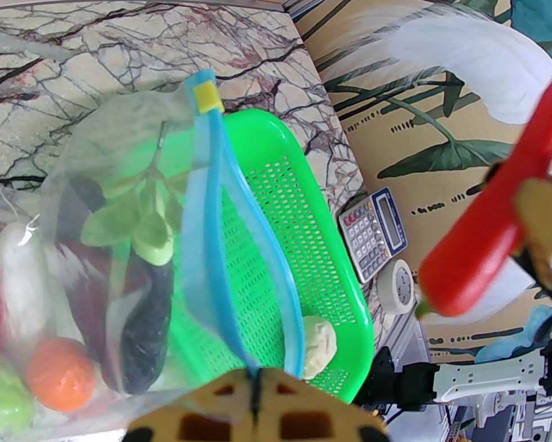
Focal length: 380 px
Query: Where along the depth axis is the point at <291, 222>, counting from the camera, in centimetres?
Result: 49.0 cm.
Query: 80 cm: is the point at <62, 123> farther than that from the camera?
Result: No.
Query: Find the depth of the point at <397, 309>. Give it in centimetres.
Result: 73.0 cm.
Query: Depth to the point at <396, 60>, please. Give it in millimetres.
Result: 708 mm.
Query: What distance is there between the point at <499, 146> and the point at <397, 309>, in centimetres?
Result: 39.4 cm.
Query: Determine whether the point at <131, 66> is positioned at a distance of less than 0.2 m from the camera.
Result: No.
